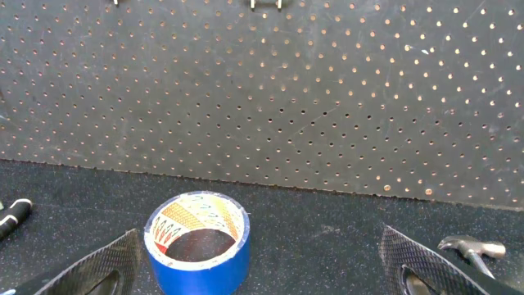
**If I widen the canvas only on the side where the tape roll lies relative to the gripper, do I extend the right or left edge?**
left

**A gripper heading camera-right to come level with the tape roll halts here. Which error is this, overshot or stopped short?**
overshot

